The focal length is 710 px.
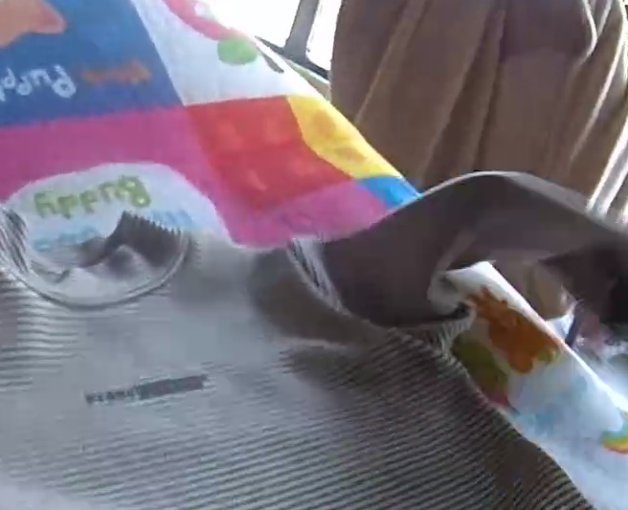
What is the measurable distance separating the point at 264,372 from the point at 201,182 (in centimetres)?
18.5

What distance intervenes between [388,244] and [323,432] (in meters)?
0.118

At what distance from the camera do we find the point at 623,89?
1.074m

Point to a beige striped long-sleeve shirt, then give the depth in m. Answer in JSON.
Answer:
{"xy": [133, 438], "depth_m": 0.261}

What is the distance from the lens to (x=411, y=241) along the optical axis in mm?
376

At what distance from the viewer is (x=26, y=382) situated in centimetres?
26.5

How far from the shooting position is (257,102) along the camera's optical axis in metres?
0.538

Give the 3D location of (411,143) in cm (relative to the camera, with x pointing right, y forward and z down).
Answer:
(16.3, 117.9, -18.6)

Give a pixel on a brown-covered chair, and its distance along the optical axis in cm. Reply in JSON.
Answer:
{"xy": [487, 27], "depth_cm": 110.4}

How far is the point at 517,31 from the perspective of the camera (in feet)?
3.633

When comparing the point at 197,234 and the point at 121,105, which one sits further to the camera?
the point at 121,105

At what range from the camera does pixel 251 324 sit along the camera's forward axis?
361 mm

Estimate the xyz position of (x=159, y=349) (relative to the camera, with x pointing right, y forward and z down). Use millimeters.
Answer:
(-69, 314, 42)

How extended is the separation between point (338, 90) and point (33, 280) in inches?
38.05

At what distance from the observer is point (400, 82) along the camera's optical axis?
1.149 meters

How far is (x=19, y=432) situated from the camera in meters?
0.243

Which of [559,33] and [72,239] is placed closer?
[72,239]

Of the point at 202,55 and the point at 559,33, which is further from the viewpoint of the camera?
the point at 559,33

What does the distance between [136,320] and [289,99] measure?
0.952ft
